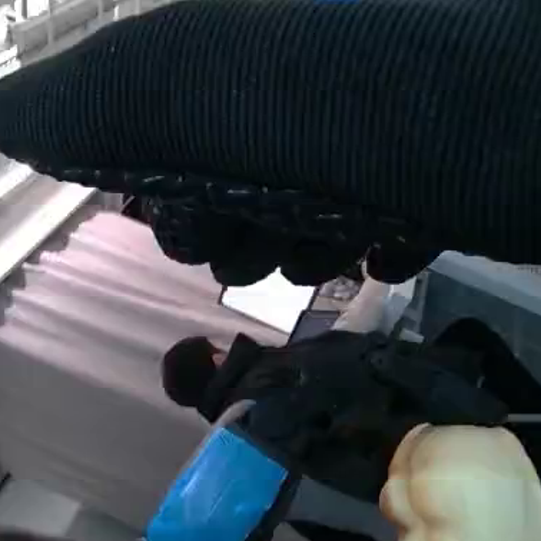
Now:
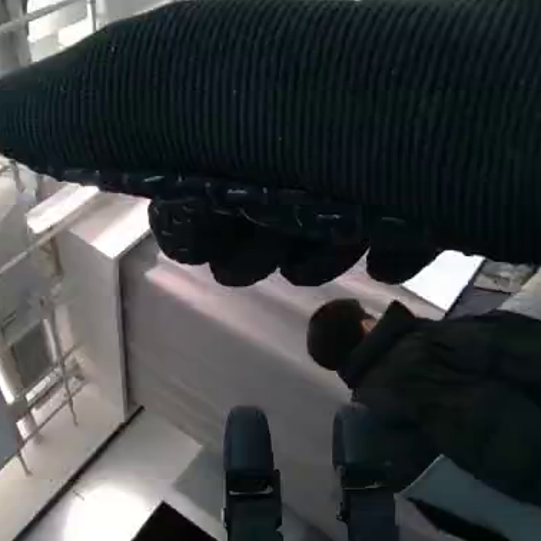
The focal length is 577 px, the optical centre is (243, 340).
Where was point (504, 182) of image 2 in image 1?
on the gripper
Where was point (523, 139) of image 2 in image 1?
on the gripper
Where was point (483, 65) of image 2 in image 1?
on the gripper
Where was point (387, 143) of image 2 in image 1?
on the gripper
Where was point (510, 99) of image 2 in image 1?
on the gripper
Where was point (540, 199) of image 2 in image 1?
on the gripper
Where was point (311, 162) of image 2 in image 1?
on the gripper
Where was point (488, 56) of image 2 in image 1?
on the gripper
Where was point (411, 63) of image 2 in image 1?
on the gripper
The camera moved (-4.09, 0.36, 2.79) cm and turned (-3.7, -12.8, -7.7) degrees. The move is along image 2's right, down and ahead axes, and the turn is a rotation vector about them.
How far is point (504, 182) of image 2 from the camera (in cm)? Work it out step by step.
Match in image 1: it moves with the camera, so can't triangulate
Estimated depth ≈ 6.4 cm
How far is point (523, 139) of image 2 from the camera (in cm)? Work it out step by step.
Match in image 1: it moves with the camera, so can't triangulate
Estimated depth ≈ 6.2 cm
